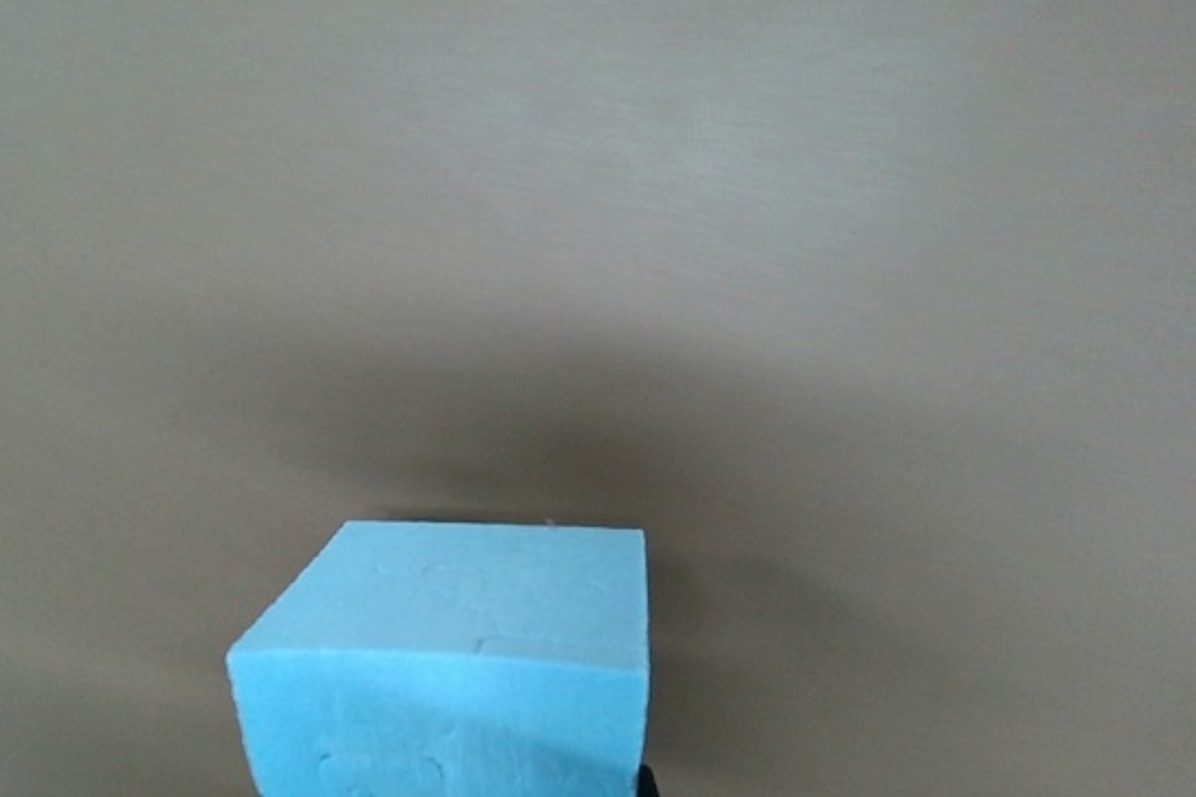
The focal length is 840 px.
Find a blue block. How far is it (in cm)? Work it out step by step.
Location: (439, 685)
Endpoints: (246, 751), (638, 764)
Apparent size = √((638 - 246)² + (764 - 751)²) = 392 px
True size ≈ 6.0 cm
Distance = focal length × true size / apparent size = 840 × 6.0 / 392 = 12.9 cm
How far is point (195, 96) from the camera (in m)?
0.177
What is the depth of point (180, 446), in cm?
20.0
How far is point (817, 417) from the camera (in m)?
0.181
